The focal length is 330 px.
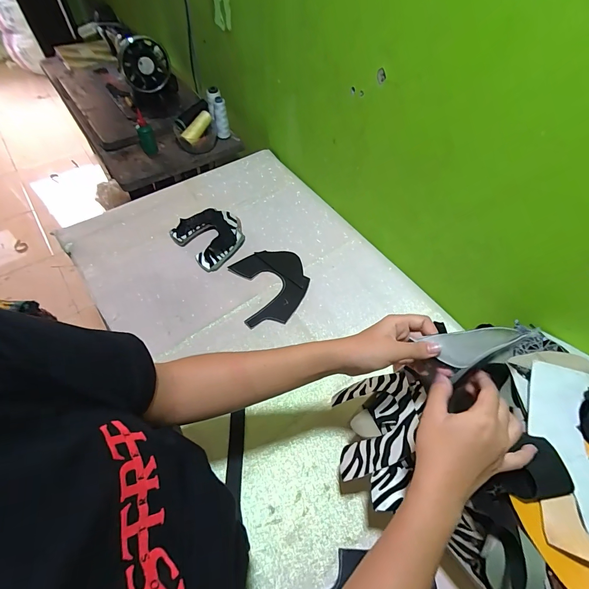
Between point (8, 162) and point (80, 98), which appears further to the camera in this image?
point (8, 162)

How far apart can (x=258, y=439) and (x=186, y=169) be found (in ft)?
2.539

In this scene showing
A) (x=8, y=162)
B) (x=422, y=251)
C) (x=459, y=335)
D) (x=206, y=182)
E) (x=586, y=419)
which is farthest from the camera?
(x=8, y=162)

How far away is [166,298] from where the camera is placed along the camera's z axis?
2.314 feet

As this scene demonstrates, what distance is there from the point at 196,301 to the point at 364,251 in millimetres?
413

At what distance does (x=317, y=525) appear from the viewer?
1.617 ft

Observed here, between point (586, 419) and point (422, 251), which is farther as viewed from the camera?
point (422, 251)

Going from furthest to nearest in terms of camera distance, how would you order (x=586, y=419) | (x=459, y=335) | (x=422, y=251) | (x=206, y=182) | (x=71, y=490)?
1. (x=206, y=182)
2. (x=422, y=251)
3. (x=586, y=419)
4. (x=459, y=335)
5. (x=71, y=490)

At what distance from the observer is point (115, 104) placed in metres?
1.057

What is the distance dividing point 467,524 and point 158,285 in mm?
669

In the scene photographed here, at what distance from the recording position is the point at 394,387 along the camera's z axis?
1.603ft

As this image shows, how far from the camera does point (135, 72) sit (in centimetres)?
90.1

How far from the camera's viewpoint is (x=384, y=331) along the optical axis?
369 millimetres

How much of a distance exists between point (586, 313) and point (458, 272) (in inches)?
8.93

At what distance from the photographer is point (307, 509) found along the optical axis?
1.654ft

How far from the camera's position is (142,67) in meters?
0.899

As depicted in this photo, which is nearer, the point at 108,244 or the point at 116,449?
the point at 116,449

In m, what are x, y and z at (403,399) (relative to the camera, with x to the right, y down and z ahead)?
(0.155, 0.150, 0.466)

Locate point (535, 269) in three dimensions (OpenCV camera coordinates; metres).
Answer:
(0.415, -0.043, 0.564)

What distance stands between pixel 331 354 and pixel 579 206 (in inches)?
16.68

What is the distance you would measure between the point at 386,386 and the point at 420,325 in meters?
0.157

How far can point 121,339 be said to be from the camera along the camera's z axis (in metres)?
0.324

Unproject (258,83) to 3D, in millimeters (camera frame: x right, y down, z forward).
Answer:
(-116, -681, 1056)
